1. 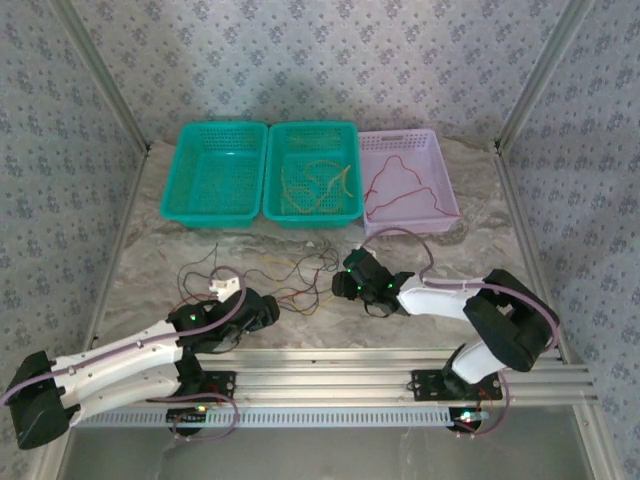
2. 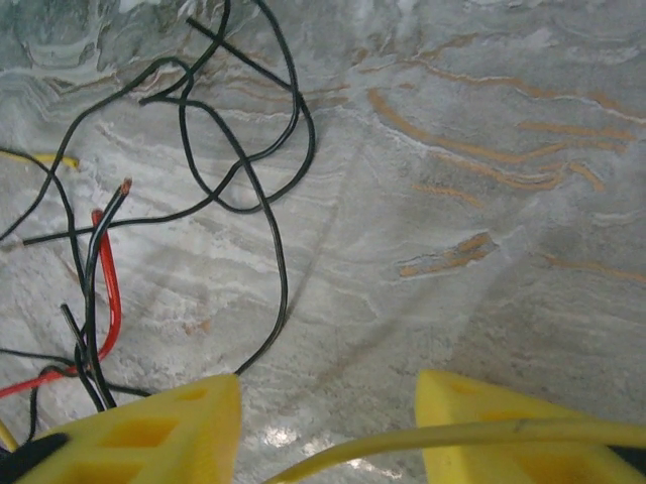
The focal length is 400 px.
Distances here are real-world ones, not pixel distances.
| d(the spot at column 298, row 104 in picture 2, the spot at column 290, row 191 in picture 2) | 26 millimetres |
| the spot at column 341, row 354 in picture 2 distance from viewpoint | 107 millimetres |
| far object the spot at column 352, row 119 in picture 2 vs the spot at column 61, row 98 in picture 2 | The spot at column 61, row 98 in picture 2 |
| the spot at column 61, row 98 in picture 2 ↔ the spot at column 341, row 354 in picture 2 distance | 154 millimetres |
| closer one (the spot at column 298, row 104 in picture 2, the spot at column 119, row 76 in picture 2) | The spot at column 298, row 104 in picture 2 |
